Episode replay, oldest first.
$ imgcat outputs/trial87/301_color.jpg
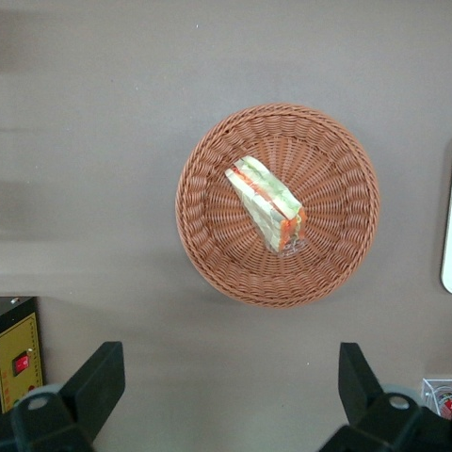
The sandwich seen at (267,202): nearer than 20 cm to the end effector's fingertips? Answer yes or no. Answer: No
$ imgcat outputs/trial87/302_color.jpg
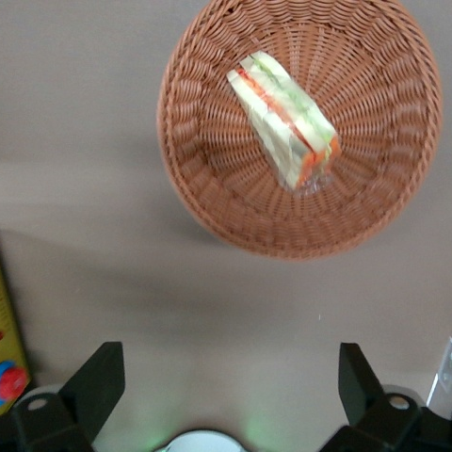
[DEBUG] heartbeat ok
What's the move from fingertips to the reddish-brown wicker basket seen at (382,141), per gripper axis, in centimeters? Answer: Right by 15 cm, up by 11 cm, forward by 28 cm
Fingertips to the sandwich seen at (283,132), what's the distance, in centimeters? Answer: 21 cm
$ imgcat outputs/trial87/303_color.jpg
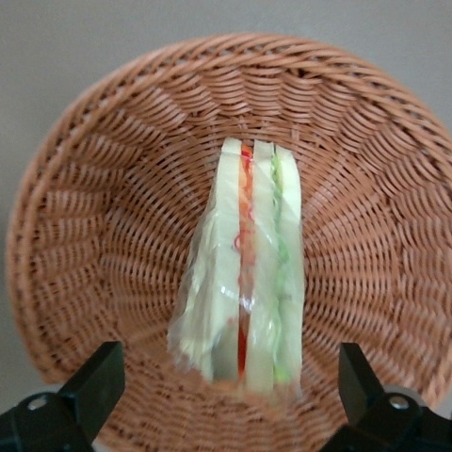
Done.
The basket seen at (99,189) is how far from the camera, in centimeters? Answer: 24 cm
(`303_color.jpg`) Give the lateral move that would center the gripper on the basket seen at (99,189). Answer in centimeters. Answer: Left by 10 cm
